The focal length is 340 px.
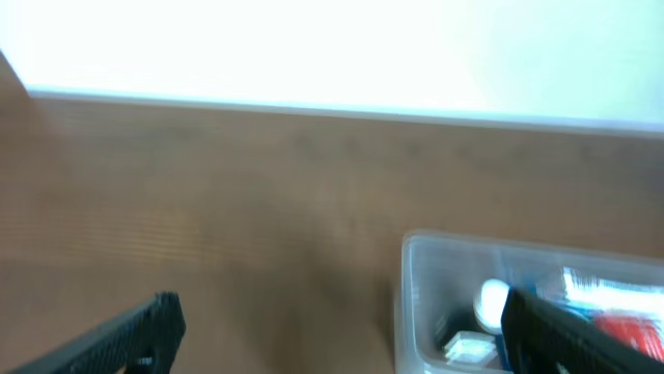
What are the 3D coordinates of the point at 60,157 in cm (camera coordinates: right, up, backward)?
(-43.1, 4.8, -52.2)

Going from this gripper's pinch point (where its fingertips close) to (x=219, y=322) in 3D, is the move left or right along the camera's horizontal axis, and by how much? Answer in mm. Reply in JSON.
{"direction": "left", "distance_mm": 126}

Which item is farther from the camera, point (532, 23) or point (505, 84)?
point (505, 84)

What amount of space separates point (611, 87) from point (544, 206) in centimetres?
28.9

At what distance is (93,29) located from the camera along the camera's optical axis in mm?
551

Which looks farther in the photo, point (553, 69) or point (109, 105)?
point (109, 105)

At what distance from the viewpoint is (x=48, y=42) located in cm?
56.8

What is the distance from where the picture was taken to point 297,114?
2.106 ft

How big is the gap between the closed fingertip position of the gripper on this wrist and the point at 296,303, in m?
0.312

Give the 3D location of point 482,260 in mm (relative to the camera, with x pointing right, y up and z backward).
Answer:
(158, -77, -360)

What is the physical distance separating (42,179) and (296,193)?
37.3 centimetres

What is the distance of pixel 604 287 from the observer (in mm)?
332

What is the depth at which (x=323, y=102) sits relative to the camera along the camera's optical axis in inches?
25.25

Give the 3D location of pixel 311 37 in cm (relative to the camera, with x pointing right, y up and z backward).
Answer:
(-3.9, 24.7, -55.4)

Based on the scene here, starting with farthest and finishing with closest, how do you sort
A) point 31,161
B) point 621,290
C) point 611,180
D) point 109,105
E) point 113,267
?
1. point 109,105
2. point 611,180
3. point 31,161
4. point 113,267
5. point 621,290

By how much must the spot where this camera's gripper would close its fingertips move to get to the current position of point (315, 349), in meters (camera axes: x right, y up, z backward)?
(-0.020, -0.137, -0.259)

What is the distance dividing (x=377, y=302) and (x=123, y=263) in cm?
30.9

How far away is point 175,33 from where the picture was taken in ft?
1.814

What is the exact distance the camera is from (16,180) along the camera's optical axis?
1.590 ft

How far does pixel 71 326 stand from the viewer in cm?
35.1

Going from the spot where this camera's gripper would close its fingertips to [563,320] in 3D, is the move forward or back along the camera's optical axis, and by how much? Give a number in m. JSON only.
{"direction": "back", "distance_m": 0.022}

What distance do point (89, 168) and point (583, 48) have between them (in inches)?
32.27

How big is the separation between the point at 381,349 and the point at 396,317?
0.137 feet

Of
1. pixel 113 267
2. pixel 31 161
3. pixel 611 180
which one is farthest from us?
pixel 611 180

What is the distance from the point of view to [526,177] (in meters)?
0.569

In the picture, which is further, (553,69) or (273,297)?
(553,69)
